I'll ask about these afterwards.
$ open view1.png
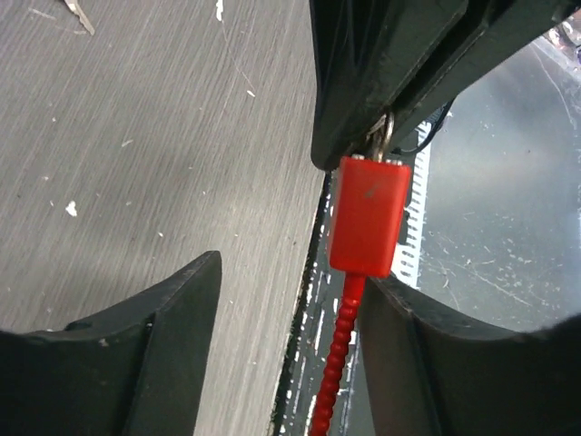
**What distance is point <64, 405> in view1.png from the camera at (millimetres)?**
44 mm

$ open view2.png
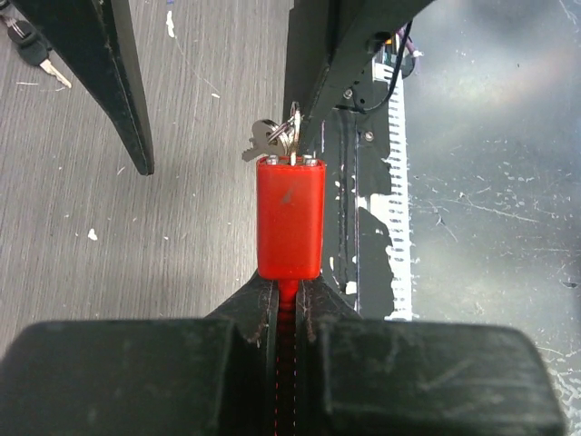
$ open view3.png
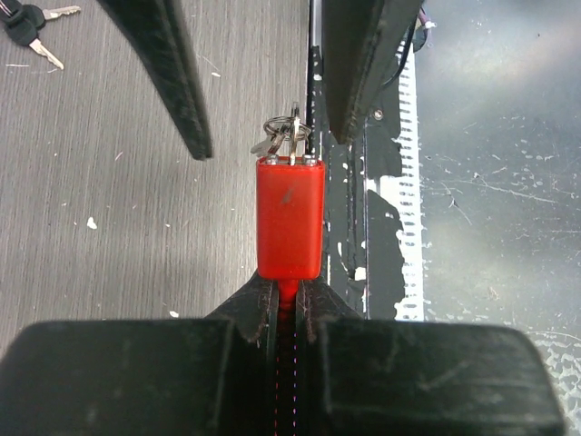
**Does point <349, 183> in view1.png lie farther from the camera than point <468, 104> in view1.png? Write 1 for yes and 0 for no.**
0

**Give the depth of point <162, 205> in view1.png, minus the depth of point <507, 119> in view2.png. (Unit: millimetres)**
-215 mm

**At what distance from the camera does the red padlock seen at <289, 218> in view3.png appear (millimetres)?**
91 mm

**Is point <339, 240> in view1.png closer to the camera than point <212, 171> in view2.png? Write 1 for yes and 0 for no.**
1

